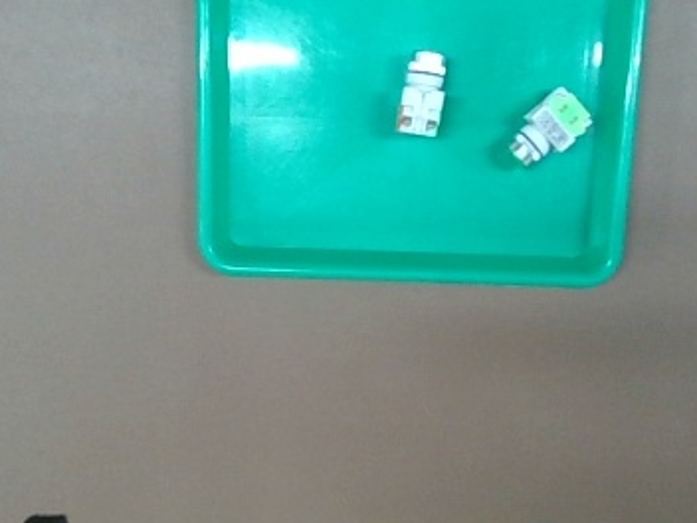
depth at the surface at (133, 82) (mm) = 617
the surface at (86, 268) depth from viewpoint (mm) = 645
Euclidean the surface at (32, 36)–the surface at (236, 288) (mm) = 258
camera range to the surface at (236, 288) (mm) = 646
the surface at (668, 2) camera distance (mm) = 598
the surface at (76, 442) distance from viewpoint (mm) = 675
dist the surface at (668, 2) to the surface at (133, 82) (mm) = 425
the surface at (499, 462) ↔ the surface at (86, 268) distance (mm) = 394
